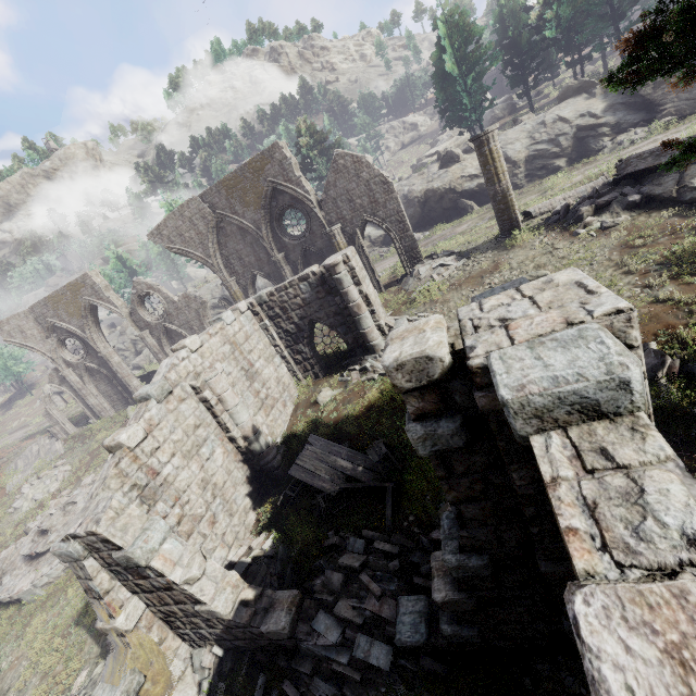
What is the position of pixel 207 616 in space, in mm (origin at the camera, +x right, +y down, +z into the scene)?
(-3027, 5762, 7480)

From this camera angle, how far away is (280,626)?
7160mm

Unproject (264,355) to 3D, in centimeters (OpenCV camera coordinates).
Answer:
(-359, 30, 1500)

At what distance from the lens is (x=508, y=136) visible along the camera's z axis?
27203mm

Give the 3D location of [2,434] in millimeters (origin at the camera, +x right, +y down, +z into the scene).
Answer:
(-42757, 10706, 43094)

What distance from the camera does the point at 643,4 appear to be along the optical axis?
4181 cm

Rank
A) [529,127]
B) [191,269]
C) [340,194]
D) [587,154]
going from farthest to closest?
[191,269] → [529,127] → [587,154] → [340,194]

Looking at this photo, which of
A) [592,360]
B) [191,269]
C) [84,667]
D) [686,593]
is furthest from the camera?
[191,269]

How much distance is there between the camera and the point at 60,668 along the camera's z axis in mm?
11000

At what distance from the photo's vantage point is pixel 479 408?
3.66 metres

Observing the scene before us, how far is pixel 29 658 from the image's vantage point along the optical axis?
12.0 m

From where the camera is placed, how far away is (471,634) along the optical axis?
5754 millimetres

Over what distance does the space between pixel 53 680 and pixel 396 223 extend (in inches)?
858

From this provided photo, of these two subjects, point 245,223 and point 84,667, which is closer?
point 84,667

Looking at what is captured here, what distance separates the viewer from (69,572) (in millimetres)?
14539

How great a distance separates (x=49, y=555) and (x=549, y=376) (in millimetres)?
21593

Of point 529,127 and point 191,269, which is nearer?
point 529,127

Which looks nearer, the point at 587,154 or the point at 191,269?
the point at 587,154

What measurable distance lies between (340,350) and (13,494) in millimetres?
26013

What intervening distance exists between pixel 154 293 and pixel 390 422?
1944 cm

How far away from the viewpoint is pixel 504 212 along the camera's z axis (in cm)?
1656

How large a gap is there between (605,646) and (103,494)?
9.46 metres

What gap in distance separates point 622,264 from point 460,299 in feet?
18.3
